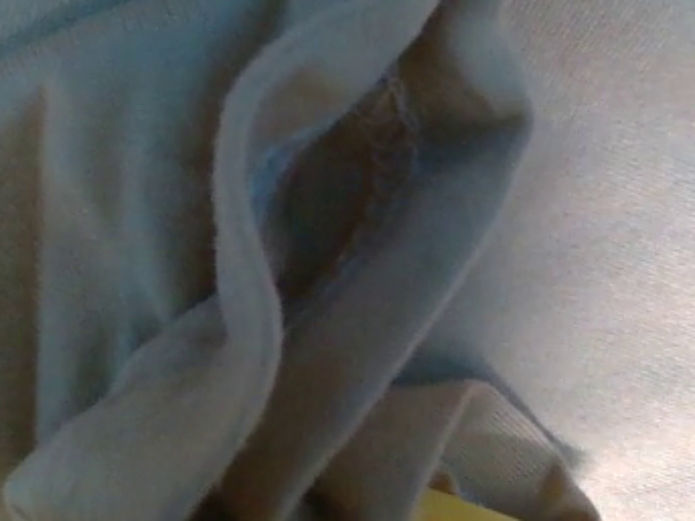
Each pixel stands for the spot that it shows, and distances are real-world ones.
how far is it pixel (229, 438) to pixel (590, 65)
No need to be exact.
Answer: 5 cm
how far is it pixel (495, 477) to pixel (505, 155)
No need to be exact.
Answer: 4 cm
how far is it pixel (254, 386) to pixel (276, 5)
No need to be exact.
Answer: 3 cm
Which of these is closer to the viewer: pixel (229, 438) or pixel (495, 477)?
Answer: pixel (229, 438)
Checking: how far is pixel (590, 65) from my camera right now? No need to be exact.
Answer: 8 cm
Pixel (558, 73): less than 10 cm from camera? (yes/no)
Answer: yes
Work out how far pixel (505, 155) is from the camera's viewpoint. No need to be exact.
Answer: 8 cm
